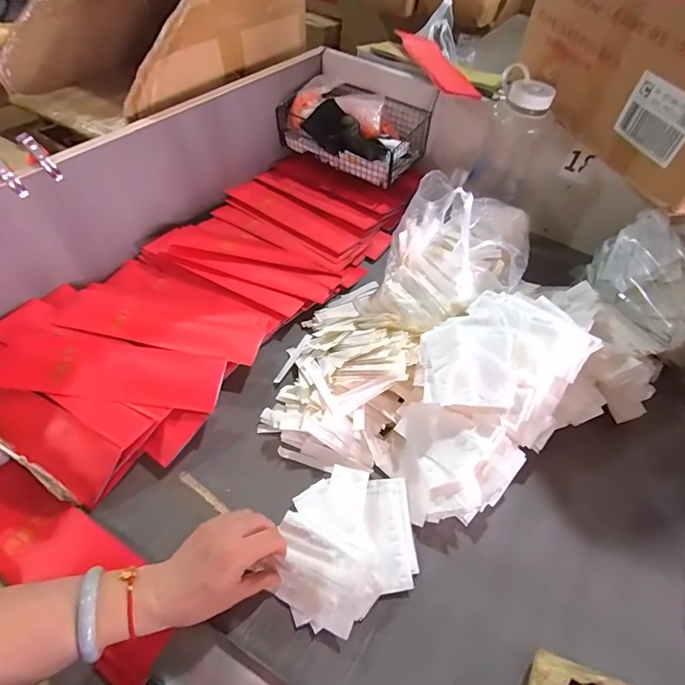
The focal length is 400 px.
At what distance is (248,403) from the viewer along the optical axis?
1.761ft

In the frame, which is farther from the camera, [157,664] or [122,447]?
[122,447]

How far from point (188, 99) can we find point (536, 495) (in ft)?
2.536

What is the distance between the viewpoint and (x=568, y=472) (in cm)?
50.5

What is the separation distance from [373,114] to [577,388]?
610 mm

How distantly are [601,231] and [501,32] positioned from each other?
1.208m

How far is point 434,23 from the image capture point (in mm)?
914

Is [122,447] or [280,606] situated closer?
[280,606]

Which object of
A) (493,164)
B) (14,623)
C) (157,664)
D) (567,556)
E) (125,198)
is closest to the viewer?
(14,623)

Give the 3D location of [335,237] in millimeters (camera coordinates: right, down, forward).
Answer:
(-13, -191, 724)

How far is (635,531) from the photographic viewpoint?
0.472m

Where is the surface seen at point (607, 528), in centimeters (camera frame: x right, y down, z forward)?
(31.3, 21.9, 47.0)

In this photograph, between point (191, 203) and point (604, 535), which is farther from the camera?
point (191, 203)

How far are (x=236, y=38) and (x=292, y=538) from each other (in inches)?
32.38

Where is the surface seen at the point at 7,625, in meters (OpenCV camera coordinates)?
(-0.248, 0.210, 0.294)

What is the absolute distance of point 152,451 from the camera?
47.6 cm

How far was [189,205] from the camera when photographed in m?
0.722

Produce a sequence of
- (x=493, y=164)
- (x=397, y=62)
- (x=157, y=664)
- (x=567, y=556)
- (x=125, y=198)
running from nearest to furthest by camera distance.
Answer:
(x=157, y=664), (x=567, y=556), (x=125, y=198), (x=493, y=164), (x=397, y=62)

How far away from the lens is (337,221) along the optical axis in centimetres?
74.8

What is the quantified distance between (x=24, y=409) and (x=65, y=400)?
1.99 inches

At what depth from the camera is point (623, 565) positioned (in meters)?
0.443

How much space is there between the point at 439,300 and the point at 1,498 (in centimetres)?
56.3

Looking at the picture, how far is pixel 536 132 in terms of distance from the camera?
0.647m
